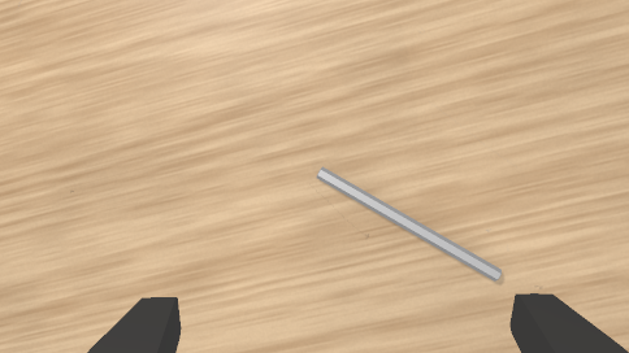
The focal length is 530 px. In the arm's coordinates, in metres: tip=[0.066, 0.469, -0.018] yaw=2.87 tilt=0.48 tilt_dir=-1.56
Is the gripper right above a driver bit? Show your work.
Driver bit: at (410, 225)
Spot straight below the gripper: (354, 271)
Offset right in the image ≈ 0.017 m
Offset up in the image ≈ 0.014 m
Image right, in the arm's axes = (cos(yaw), sin(yaw)) = (cos(2.87), sin(2.87)) = (-0.963, 0.268)
Image up, in the arm's axes = (-sin(yaw), cos(yaw)) = (-0.268, -0.963)
Move = offset right × image right + offset up × image up = 0.017 × (-0.963, 0.268) + 0.014 × (-0.268, -0.963) = (-0.020, -0.009) m
Target = tip + move = (0.066, 0.469) + (-0.020, -0.009) = (0.046, 0.460) m
Length of the move = √((-0.020)² + (-0.009)²) = 0.022 m
Lined up (within 0.02 m)? 0.022 ≥ 0.02, so no
